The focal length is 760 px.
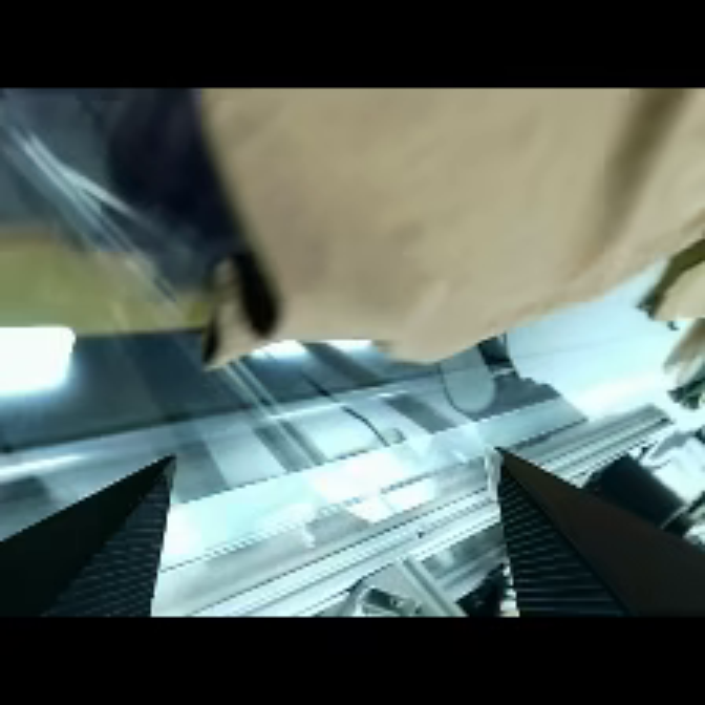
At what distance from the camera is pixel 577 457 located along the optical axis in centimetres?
66.2

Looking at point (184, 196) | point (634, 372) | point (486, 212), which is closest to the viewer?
point (184, 196)

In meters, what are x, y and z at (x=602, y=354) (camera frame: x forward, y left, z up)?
(0.554, -0.201, 0.008)

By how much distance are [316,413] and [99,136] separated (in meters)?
0.17

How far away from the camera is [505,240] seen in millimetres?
341

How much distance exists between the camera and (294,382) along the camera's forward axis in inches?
12.12

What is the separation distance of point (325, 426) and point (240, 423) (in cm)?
5.5

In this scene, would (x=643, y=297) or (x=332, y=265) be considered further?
(x=643, y=297)

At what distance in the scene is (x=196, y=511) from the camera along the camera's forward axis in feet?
1.01

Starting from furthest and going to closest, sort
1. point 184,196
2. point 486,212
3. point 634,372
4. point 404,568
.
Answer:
point 634,372
point 404,568
point 486,212
point 184,196

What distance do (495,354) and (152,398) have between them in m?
0.24

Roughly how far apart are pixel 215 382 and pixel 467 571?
0.48 meters

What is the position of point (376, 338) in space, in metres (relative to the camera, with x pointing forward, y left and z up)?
(0.326, -0.020, 0.011)

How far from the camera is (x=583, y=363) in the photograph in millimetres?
540

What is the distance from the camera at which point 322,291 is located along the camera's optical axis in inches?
10.90

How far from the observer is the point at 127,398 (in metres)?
0.25

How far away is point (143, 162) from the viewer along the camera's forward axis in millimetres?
203

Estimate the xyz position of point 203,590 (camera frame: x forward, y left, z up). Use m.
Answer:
(0.366, 0.061, -0.109)

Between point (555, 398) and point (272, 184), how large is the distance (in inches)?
14.18

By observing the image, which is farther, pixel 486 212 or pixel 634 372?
pixel 634 372

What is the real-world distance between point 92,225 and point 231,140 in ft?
0.15

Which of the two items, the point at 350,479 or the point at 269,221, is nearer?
the point at 269,221

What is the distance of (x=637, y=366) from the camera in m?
0.63
